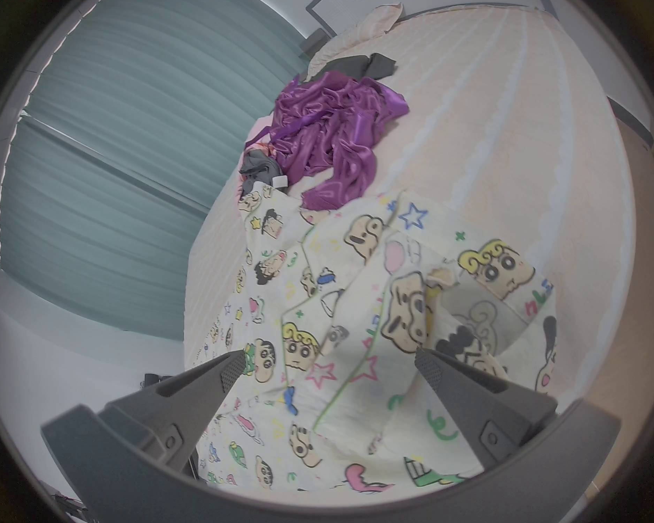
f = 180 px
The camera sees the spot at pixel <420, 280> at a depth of 121 millimeters.
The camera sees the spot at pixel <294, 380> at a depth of 147 millimeters.
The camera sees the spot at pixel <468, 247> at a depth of 106 millimeters.
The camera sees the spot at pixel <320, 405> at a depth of 109 millimeters.
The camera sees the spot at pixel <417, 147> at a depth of 170 millimeters.
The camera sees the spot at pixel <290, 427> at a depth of 130 millimeters.
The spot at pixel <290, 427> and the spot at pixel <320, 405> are 64 millimeters apart.
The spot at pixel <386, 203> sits 150 millimeters from the camera.
